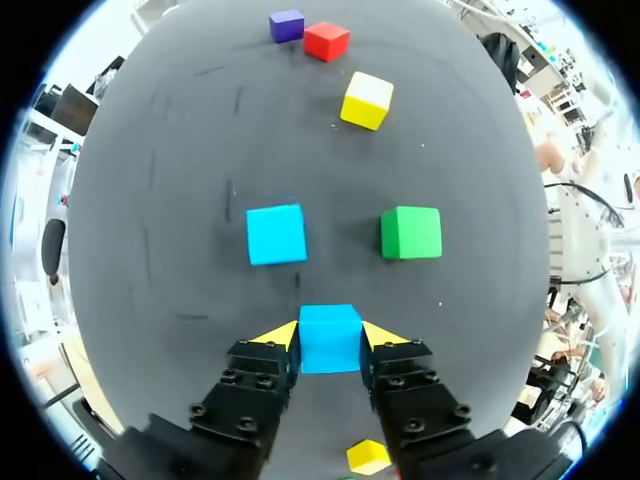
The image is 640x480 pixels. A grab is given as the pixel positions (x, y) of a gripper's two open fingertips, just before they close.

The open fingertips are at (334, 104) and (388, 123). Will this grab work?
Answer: Yes

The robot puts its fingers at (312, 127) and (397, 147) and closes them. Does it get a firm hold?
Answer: No

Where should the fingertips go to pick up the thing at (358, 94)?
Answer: [[331, 97], [394, 119]]

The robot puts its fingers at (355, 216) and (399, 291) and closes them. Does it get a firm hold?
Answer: No

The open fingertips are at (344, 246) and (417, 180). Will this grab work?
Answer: No

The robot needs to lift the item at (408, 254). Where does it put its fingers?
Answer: [[381, 199], [425, 270]]

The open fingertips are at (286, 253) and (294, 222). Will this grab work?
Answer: No

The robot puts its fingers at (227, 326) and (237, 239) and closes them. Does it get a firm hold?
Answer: No

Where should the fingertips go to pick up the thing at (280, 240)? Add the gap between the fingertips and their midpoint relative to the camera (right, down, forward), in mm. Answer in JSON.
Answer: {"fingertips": [[242, 239], [322, 234]], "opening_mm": 53, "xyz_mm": [-31, -5, 131]}

